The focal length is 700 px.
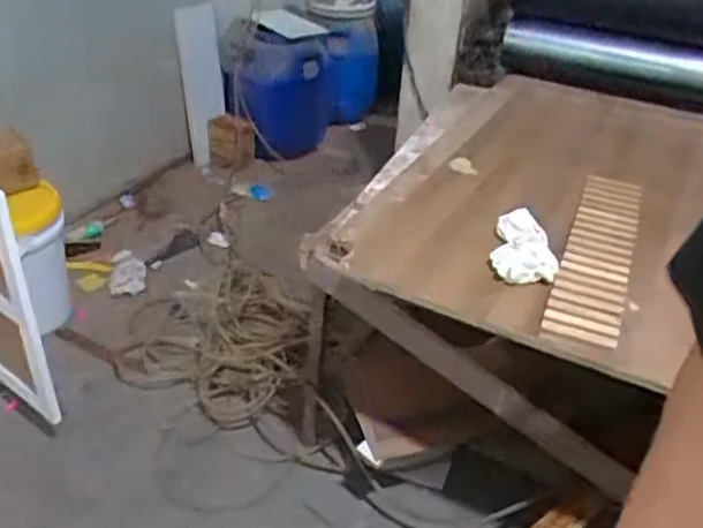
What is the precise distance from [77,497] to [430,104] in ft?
4.664

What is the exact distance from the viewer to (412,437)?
1.422m

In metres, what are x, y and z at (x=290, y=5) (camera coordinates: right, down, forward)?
(-0.167, -0.714, 1.932)

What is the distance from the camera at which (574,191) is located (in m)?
1.585

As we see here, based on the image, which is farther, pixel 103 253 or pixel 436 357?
pixel 103 253

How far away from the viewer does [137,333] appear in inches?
80.75

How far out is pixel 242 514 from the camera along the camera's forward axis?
1563mm

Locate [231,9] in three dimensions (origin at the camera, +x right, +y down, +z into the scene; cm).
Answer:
(-37.5, -79.1, 217.7)

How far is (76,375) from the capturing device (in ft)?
6.169

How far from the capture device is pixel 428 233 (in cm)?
132.2

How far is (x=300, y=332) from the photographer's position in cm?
211.0

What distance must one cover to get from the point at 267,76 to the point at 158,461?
1132 mm

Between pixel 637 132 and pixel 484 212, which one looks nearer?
pixel 484 212

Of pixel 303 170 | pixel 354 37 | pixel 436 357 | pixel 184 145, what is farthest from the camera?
pixel 303 170

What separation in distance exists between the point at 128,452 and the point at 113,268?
69.2 centimetres

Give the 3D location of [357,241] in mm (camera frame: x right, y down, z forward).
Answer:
(11, -40, 1256)

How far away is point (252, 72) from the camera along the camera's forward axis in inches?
79.57

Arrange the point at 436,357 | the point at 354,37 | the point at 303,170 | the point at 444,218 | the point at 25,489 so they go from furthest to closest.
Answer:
the point at 303,170, the point at 354,37, the point at 25,489, the point at 444,218, the point at 436,357

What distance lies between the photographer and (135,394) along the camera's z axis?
1825 millimetres

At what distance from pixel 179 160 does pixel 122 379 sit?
0.962m

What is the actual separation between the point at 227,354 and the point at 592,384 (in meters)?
0.955

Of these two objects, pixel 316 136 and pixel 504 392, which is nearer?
pixel 504 392

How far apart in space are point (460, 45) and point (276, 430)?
3.612ft
